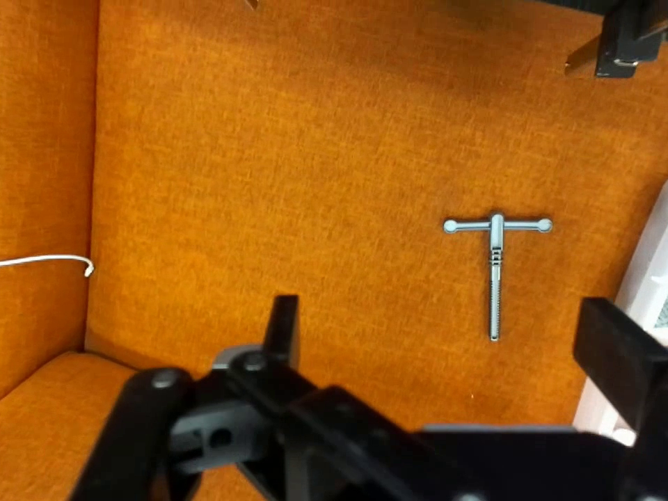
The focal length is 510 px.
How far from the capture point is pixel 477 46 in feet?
1.739

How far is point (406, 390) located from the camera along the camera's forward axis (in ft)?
2.113

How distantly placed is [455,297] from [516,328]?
81 mm

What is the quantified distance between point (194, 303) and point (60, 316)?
0.192 metres

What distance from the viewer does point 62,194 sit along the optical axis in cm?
64.2

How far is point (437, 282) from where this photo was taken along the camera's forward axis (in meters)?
0.593

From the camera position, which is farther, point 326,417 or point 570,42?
point 570,42

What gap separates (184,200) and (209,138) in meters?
0.086

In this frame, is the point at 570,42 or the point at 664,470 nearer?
the point at 664,470

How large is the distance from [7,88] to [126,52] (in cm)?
13.2

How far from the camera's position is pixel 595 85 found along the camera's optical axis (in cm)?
52.5

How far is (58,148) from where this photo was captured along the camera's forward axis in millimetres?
614

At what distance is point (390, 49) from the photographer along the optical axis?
1.782 feet

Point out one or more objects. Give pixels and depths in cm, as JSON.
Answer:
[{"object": "bin", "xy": [662, 255], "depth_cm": 42.0}, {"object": "orange seat", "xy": [318, 208], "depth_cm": 59.8}]

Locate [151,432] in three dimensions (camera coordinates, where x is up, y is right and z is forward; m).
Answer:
(-0.033, -0.033, 0.092)

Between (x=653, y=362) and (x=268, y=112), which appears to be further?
(x=268, y=112)

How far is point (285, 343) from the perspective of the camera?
0.127 metres

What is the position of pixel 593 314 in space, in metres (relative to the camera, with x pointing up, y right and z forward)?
(-0.019, 0.076, 0.148)
